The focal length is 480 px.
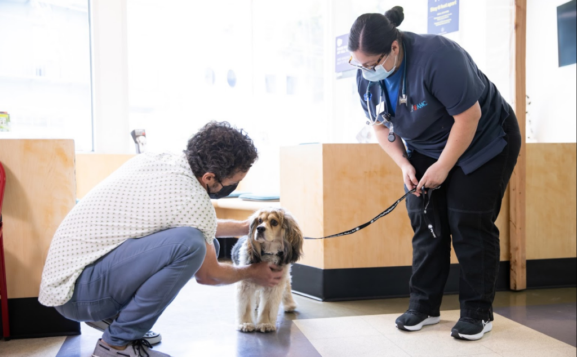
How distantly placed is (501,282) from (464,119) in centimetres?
170

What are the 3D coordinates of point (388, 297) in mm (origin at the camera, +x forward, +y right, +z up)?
(3010, 632, -750)

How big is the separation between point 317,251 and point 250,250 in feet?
2.48

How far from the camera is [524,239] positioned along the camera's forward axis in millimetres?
3225

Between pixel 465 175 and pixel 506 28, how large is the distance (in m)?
1.63

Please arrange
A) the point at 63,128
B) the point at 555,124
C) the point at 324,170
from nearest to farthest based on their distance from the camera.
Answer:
the point at 324,170
the point at 555,124
the point at 63,128

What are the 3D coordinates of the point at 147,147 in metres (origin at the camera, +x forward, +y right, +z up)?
(4.85, -1.43, 0.32)

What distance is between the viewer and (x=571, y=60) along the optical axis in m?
3.73

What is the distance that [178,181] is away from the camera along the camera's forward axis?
1.66m

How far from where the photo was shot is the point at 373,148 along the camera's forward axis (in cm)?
299

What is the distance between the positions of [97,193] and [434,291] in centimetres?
166

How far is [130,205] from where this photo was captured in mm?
1636

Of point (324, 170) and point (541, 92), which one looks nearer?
point (324, 170)

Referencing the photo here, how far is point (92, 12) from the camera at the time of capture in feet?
15.4

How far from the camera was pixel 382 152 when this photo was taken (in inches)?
118

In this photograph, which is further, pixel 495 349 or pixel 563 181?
pixel 563 181

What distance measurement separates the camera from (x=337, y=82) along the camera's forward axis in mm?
5426

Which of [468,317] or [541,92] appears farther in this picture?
[541,92]

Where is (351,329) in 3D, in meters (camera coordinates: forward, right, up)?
(2.40, 0.32, -0.76)

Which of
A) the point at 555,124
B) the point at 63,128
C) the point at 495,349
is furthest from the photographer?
the point at 63,128

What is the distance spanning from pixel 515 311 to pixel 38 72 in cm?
446

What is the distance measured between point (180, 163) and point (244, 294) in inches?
35.9

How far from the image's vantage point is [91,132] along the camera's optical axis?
189 inches
